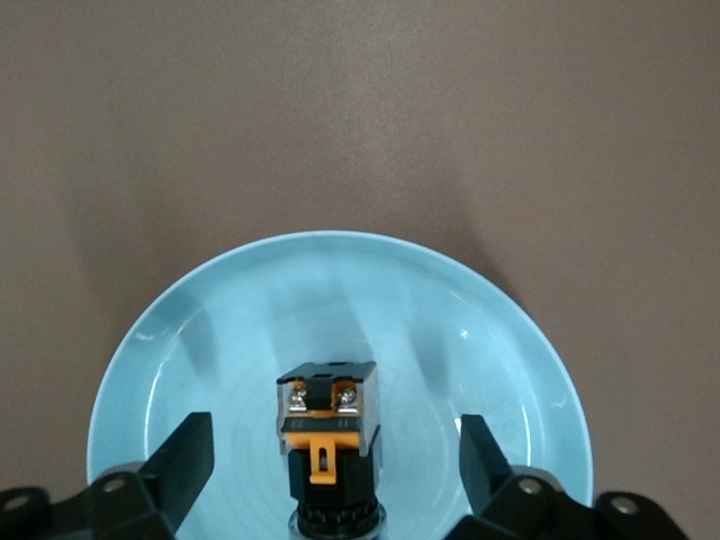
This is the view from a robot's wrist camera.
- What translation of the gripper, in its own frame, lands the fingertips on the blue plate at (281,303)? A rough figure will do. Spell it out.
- left by two centimetres; up by five centimetres; forward by one centimetre
